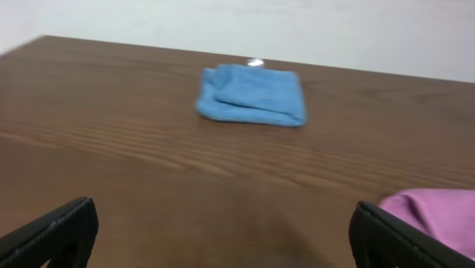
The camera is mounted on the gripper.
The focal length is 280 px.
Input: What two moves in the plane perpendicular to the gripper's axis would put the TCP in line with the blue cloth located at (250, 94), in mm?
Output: Right by 44 mm, then down by 85 mm.
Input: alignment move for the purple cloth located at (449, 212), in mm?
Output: Right by 239 mm, then down by 145 mm.
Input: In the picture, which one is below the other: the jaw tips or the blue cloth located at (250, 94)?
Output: The jaw tips.
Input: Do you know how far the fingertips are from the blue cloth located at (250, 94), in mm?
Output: 336 mm.
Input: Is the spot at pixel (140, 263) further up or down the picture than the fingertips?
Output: Down.
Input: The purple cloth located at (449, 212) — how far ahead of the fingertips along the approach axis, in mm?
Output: 142 mm.
